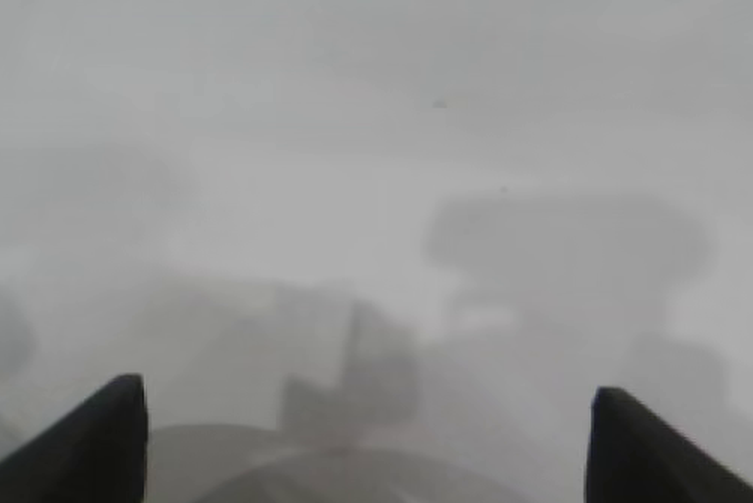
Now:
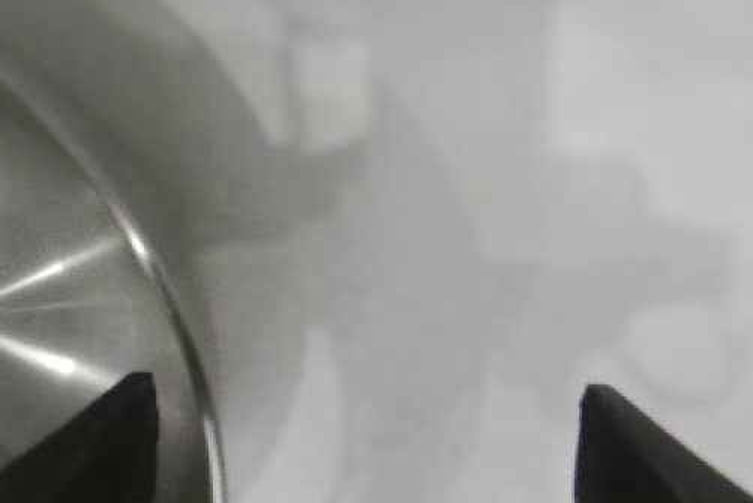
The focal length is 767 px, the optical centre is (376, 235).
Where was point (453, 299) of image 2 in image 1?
out of view
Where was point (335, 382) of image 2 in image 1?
out of view
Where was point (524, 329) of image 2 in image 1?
out of view
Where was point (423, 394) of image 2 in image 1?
out of view
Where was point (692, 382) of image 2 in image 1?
out of view
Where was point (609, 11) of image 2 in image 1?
[691, 364]
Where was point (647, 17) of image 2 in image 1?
[736, 368]
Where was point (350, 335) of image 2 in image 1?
out of view
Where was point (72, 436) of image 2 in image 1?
on the gripper
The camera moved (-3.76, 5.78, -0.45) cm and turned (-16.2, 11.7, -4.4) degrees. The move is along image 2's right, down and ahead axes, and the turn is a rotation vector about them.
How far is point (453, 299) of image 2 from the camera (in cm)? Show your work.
In image 1: out of view, so can't triangulate
Estimated depth ~ 31.2 cm
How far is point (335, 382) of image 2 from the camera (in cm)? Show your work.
In image 1: out of view, so can't triangulate
Estimated depth ~ 31.6 cm
